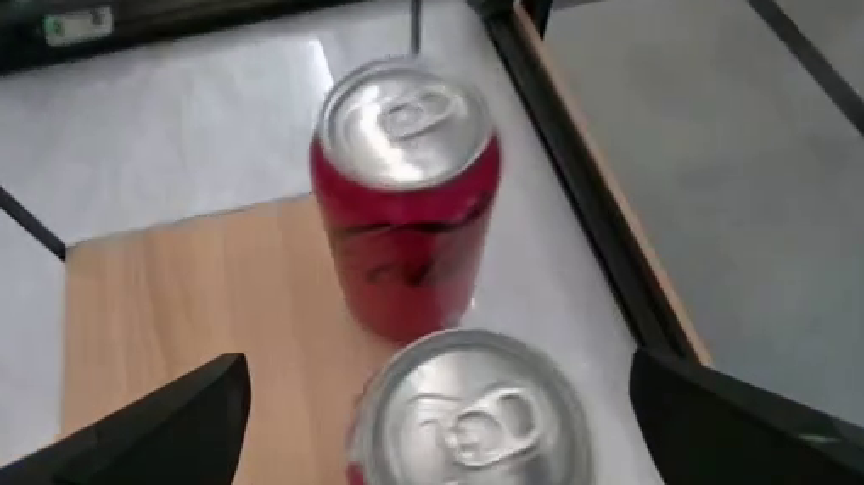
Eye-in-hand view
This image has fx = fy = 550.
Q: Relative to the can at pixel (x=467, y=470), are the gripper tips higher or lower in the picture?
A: Higher
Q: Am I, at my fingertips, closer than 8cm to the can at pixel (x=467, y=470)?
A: Yes
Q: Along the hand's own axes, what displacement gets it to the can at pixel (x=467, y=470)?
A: 0.8cm to the right; 2.9cm down; 1.0cm forward
